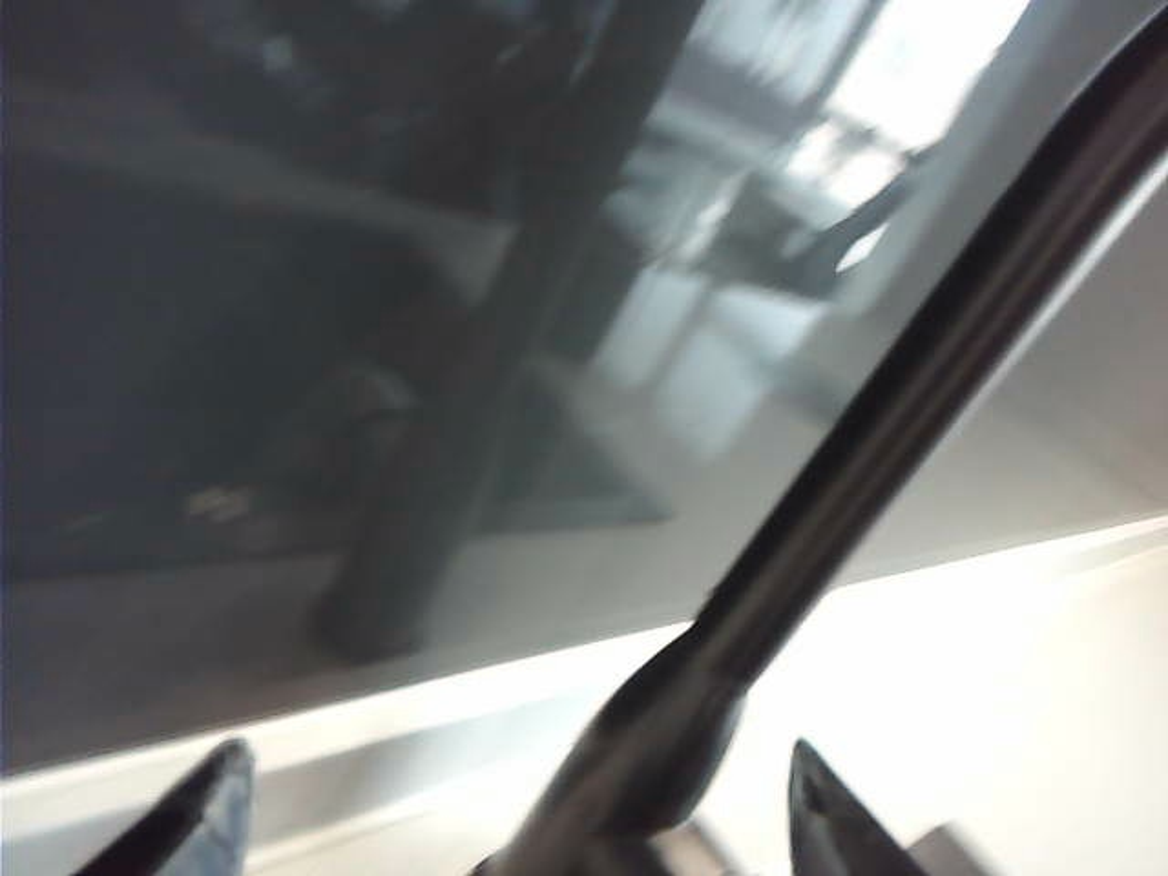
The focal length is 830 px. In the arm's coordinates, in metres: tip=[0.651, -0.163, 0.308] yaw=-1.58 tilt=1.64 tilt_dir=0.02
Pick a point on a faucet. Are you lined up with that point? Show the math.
Faucet: at (876, 438)
Where the gripper would land if lowered vertically: below the image
Gap right in the image ≈ 0.067 m
Gap up in the image ≈ 0.102 m
Image right, in the arm's axes = (cos(yaw), sin(yaw)) = (cos(-1.58), sin(-1.58)) = (-0.009, -1.000)
Image up, in the arm's axes = (-sin(yaw), cos(yaw)) = (1.000, -0.009)
Move = gap right × image right + gap up × image up = 0.067 × (-0.009, -1.000) + 0.102 × (1.000, -0.009) = (0.101, -0.068) m
Target = tip + move = (0.651, -0.163) + (0.101, -0.068) = (0.752, -0.231) m
Length of the move = √(0.101² + (-0.068)²) = 0.122 m
Lined up (within 0.02 m)? 0.122 ≥ 0.02, so no
